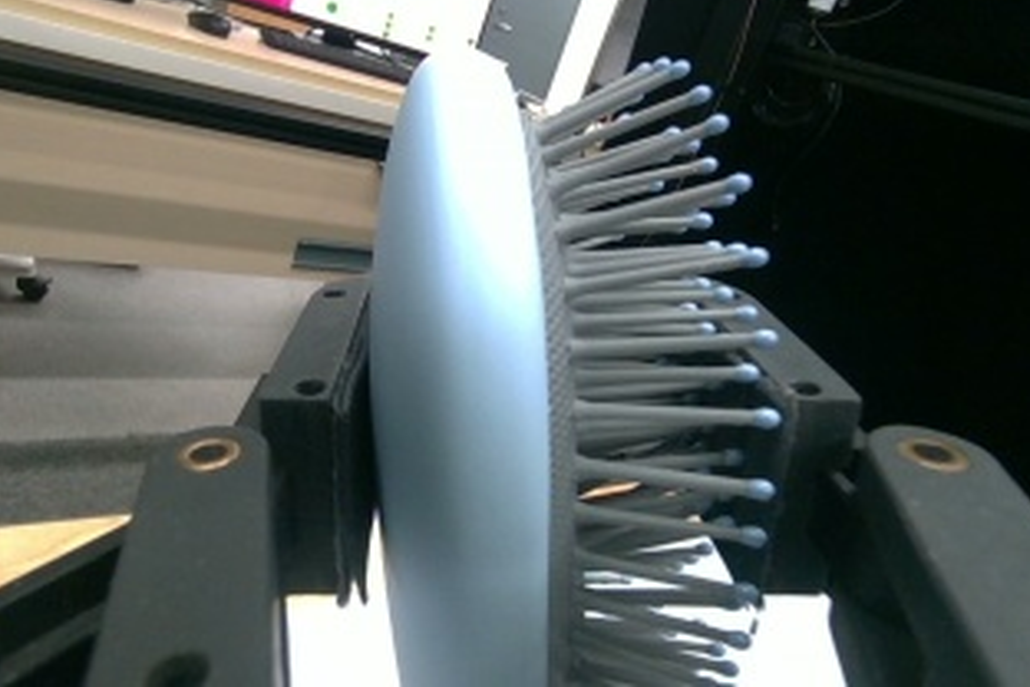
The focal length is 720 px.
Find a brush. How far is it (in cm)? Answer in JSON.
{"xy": [523, 255], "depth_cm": 7.5}
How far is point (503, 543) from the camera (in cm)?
7.0
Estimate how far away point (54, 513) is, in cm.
115.0
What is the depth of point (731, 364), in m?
0.088
